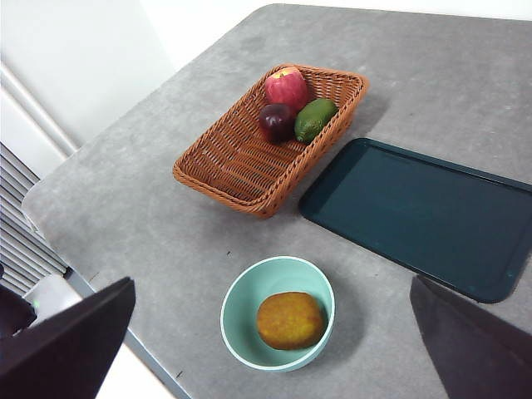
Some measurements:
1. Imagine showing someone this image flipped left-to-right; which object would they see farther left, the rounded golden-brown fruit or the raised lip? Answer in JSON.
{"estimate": "the raised lip"}
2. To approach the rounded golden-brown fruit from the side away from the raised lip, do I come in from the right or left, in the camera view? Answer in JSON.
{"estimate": "left"}
